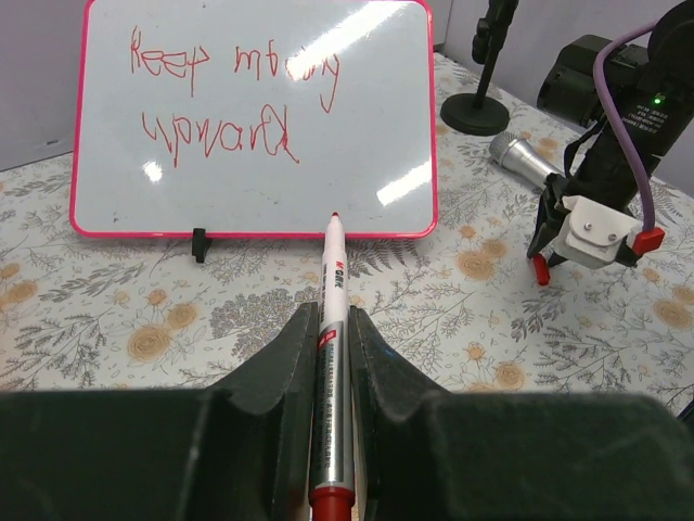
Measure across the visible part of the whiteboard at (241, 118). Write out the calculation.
Actual size: about 41.5 cm
Edges: (77, 118), (433, 118)
Size in the image = 433 - 77 = 356 px
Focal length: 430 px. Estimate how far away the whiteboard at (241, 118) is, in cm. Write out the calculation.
Distance from the camera = focal length * actual size / size in the image = 430 * 41.5 / 356 = 50.1 cm
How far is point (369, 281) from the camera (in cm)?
47.8
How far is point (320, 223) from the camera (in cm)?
48.4
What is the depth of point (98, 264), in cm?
47.7
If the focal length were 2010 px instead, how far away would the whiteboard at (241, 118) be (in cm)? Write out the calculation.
Distance from the camera = focal length * actual size / size in the image = 2010 * 41.5 / 356 = 234.3 cm
